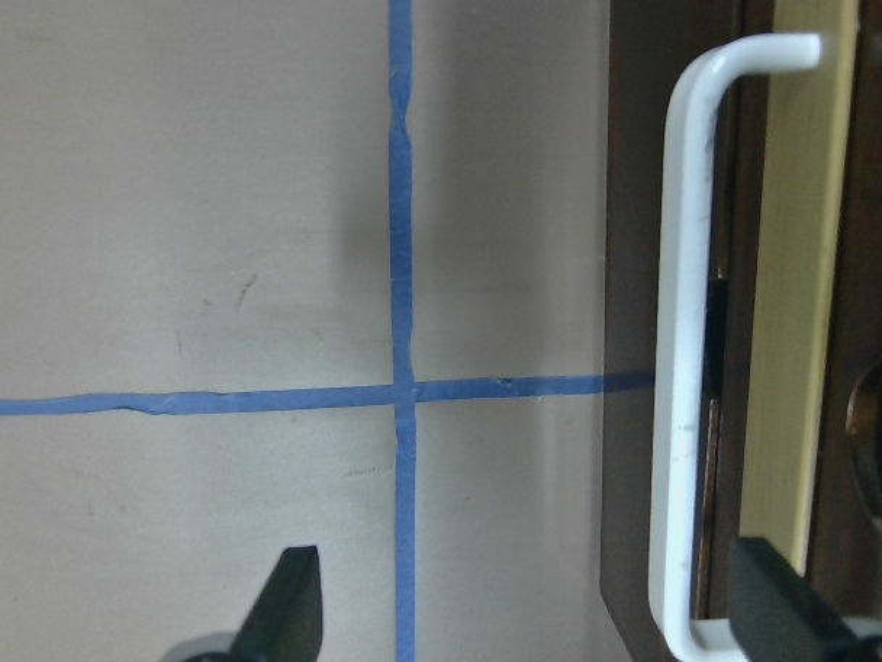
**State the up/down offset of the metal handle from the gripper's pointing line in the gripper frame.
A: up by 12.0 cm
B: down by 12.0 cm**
A

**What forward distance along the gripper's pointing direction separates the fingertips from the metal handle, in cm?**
1.1 cm

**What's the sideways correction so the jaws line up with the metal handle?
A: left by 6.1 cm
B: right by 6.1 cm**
B

